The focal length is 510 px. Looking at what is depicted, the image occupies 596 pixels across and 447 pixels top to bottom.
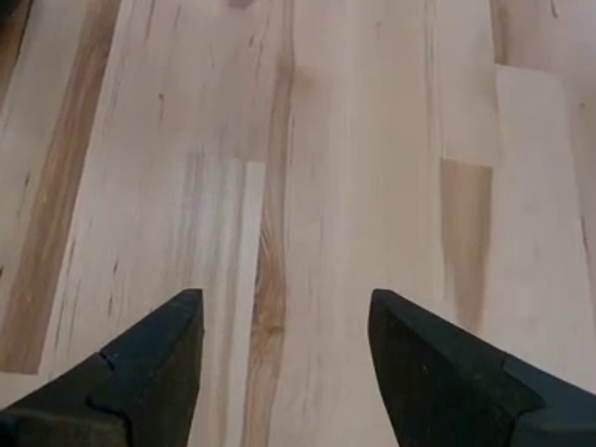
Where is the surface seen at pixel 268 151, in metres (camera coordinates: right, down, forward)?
(-0.016, -0.037, 0.260)

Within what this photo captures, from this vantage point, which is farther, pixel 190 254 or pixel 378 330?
pixel 190 254

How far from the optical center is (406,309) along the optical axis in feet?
0.320

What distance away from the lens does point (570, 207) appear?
0.295 meters

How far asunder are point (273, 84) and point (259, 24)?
4.0 centimetres

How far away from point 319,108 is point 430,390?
0.701 ft

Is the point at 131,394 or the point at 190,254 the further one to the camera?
the point at 190,254

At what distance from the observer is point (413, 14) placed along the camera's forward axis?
31.4cm

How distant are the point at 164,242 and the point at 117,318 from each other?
1.60 inches

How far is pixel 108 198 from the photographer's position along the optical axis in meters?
0.231

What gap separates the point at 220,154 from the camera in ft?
0.830

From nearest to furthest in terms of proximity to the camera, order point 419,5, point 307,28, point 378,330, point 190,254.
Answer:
point 378,330, point 190,254, point 307,28, point 419,5

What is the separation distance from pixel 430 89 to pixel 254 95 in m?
0.103

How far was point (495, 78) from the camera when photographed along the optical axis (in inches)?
12.29

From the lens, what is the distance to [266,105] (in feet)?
0.881

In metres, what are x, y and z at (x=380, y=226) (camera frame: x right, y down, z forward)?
(0.041, 0.002, 0.262)

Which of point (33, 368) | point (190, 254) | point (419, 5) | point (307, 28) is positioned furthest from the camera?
point (419, 5)

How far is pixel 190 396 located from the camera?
9.2 cm

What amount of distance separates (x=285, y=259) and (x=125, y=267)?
0.247 ft

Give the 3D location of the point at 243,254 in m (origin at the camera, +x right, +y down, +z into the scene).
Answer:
(-0.026, 0.015, 0.239)

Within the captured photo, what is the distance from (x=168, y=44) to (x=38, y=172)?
9.8cm

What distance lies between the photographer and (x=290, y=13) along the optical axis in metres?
0.292

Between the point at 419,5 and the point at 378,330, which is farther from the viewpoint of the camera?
the point at 419,5
